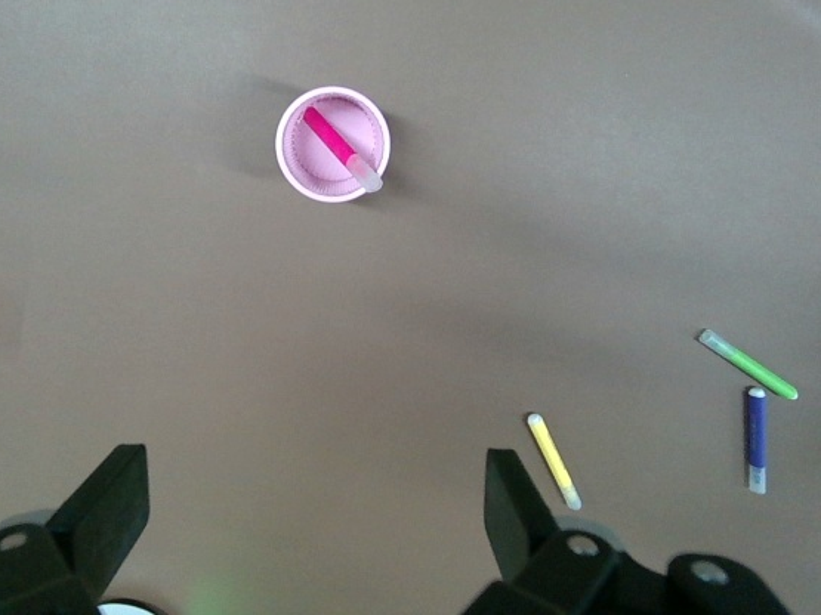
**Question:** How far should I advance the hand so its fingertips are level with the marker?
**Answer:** The marker is 33 cm ahead.

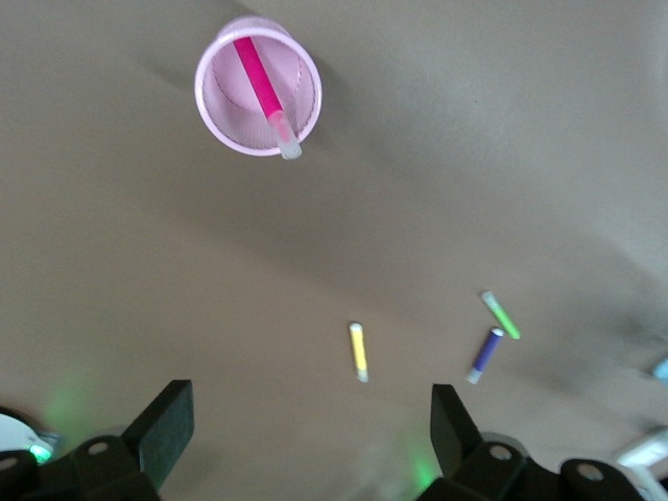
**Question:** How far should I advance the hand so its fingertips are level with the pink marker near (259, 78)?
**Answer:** The pink marker near (259, 78) is 17 cm ahead.

